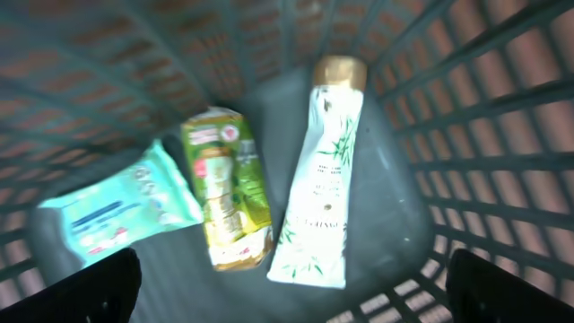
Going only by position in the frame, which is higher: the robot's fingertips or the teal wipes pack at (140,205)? the teal wipes pack at (140,205)
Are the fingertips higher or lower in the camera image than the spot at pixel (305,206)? lower
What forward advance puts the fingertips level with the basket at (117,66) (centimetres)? 10.8 centimetres
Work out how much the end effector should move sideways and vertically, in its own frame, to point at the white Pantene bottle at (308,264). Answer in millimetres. 19 millimetres right and 134 millimetres down
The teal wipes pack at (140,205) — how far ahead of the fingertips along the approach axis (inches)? 5.8 inches
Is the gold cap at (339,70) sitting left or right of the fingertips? right
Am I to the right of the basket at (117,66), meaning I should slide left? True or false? true
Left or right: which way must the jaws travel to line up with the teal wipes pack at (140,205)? left
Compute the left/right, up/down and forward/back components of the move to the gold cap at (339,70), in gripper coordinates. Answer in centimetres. 4.5 centimetres right, 3.2 centimetres up and 19.4 centimetres forward
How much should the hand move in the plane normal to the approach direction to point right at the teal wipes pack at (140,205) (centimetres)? 13.4 centimetres left and 7.8 centimetres down
